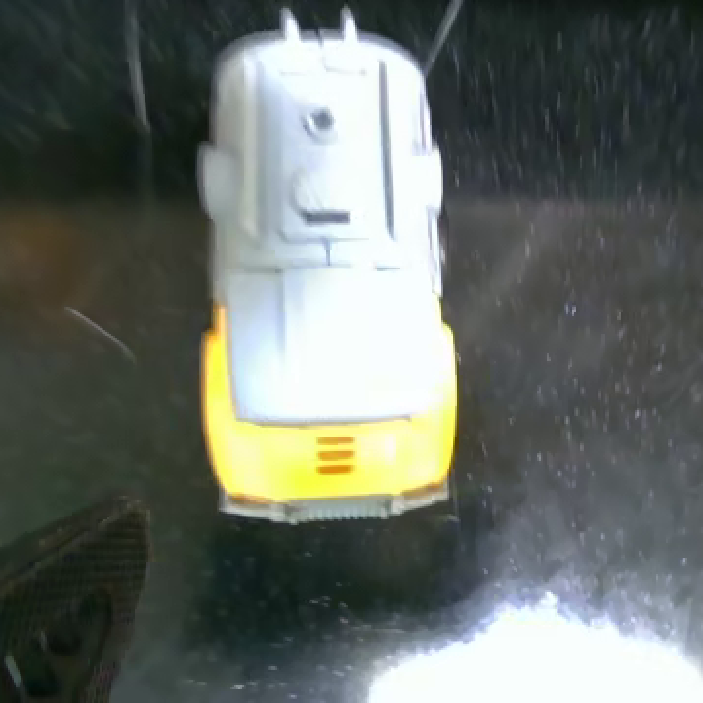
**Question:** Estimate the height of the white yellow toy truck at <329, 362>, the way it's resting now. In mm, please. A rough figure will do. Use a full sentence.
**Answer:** The white yellow toy truck at <329, 362> stands 72 mm high.

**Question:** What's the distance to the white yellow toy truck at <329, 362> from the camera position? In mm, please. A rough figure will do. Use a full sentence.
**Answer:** The camera is separated from the white yellow toy truck at <329, 362> by 114 mm.

